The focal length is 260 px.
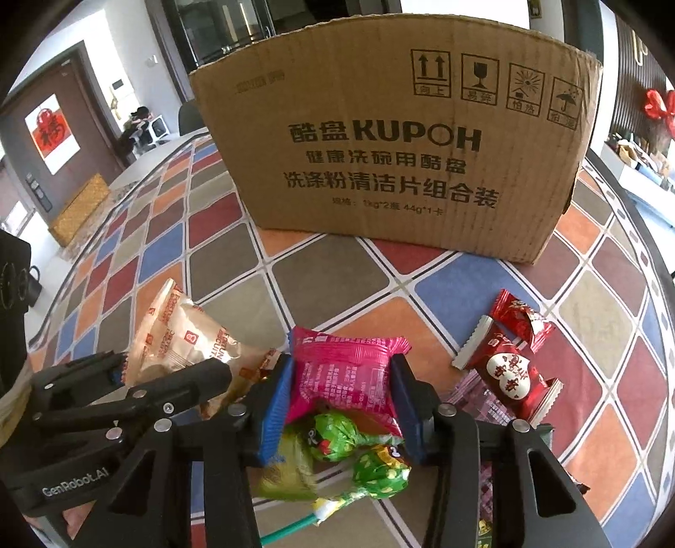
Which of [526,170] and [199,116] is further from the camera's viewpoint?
[199,116]

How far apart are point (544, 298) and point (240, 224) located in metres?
0.27

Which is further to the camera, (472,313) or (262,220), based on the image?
(262,220)

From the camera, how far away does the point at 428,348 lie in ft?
0.45

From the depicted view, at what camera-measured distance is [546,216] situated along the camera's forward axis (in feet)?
0.37

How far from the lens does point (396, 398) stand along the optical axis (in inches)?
3.80

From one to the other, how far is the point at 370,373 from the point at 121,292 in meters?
0.29

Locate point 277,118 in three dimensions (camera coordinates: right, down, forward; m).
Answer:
(-0.035, -0.097, 0.120)

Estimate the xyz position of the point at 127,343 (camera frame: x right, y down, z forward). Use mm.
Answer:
(-200, 49, 179)

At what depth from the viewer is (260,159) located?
150mm

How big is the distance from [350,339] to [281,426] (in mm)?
50

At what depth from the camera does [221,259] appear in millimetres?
212

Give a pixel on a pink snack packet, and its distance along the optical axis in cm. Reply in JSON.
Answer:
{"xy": [344, 372], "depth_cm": 10.6}

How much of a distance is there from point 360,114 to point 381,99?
0.047 ft

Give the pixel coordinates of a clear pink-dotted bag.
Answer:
(476, 400)

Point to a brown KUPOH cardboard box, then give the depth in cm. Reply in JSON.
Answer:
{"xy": [392, 160], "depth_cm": 12.5}

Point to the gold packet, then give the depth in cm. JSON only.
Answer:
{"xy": [182, 337], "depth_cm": 11.3}

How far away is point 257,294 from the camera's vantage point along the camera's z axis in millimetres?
181

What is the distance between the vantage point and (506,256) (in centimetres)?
15.2

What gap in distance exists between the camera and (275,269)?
0.628 feet

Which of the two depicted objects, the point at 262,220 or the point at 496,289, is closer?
the point at 496,289
